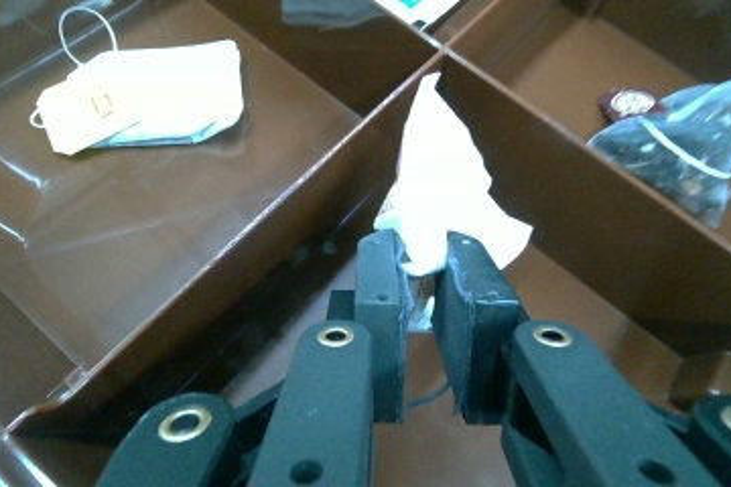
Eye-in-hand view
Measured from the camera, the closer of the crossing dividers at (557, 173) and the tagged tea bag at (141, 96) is the crossing dividers.
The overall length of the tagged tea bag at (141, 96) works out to 0.07m.
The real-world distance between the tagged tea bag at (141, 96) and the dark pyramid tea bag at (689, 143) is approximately 0.19m.
